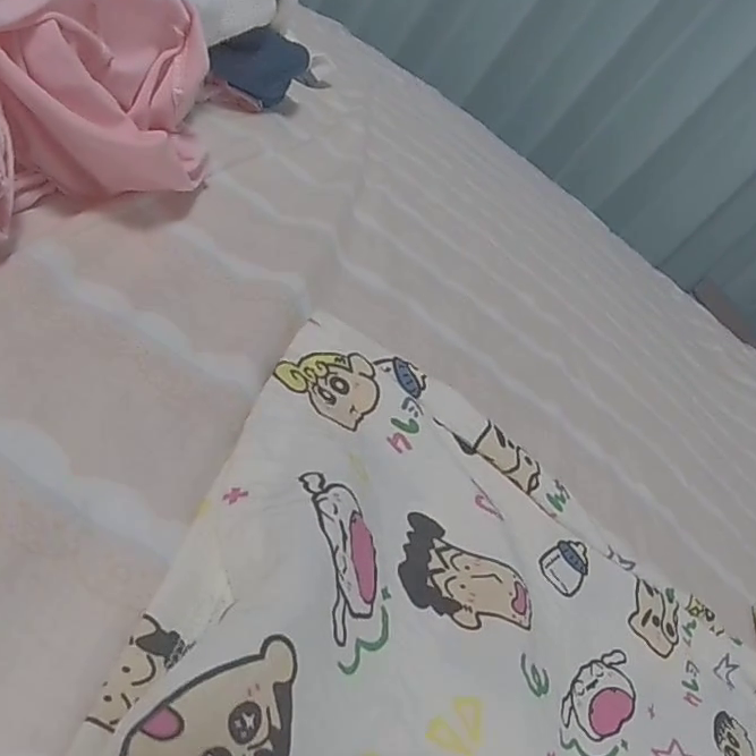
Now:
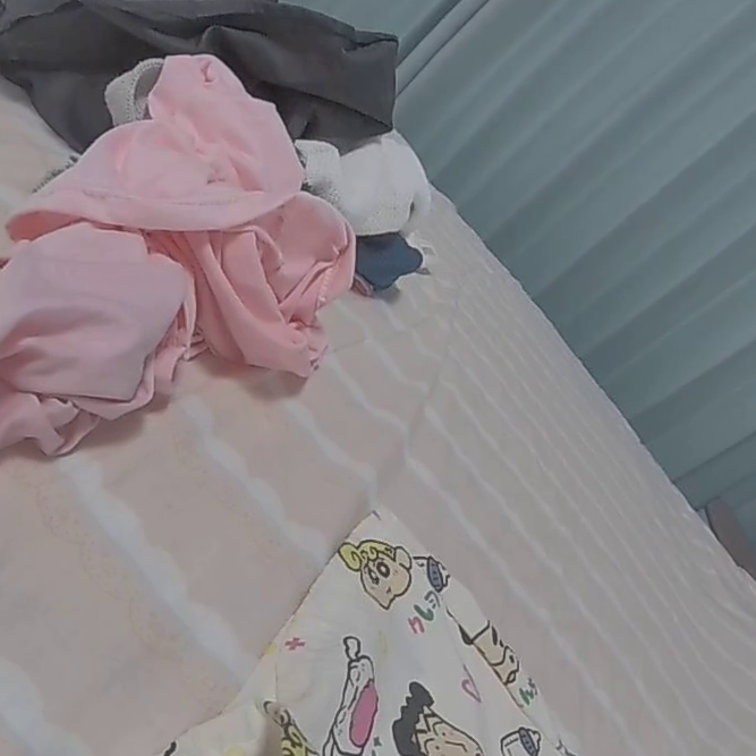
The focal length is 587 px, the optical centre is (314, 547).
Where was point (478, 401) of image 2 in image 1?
[419, 200]
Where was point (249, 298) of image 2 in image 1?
[75, 101]
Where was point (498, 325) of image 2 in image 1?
[423, 129]
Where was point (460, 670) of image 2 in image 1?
[469, 486]
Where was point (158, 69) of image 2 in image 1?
out of view
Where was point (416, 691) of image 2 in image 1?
[418, 523]
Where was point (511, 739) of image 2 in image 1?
[552, 557]
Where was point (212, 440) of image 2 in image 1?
[76, 282]
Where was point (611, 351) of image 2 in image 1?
[556, 145]
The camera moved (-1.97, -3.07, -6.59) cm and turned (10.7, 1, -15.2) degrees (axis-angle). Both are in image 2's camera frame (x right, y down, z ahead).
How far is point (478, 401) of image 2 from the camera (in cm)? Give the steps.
Same point in image 1: (419, 200)
Lens distortion: too large to triangulate
Depth ≈ 56.9 cm
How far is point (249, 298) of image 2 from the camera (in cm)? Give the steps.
Same point in image 1: (75, 101)
Lens distortion: too large to triangulate
Depth ≈ 28.1 cm
